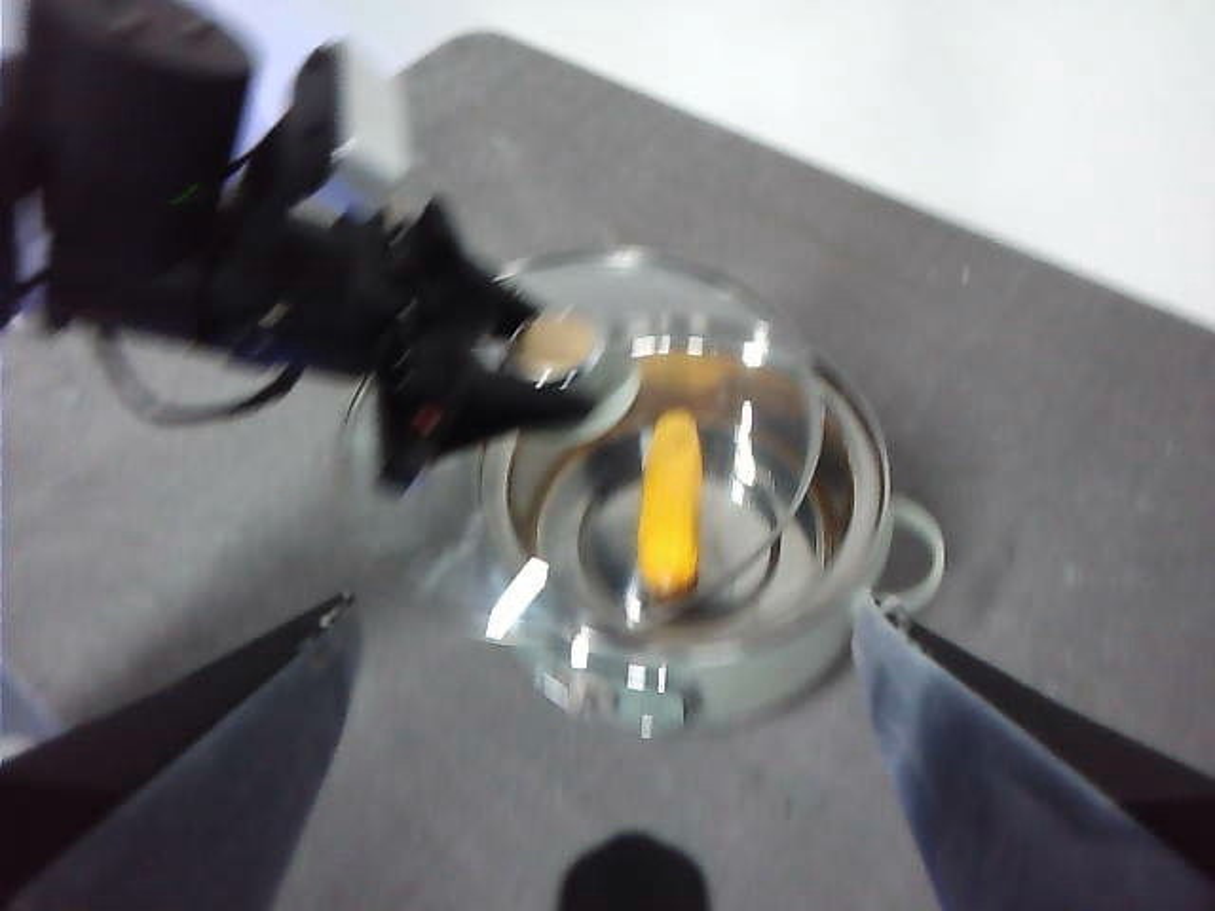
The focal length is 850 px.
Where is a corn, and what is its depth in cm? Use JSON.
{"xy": [671, 505], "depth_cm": 53.0}
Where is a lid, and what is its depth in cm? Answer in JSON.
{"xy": [762, 437], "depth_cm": 55.6}
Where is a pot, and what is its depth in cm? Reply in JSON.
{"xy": [762, 655], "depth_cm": 42.8}
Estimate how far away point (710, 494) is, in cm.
60.0
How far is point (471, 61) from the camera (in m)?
0.954
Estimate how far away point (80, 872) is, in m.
0.070
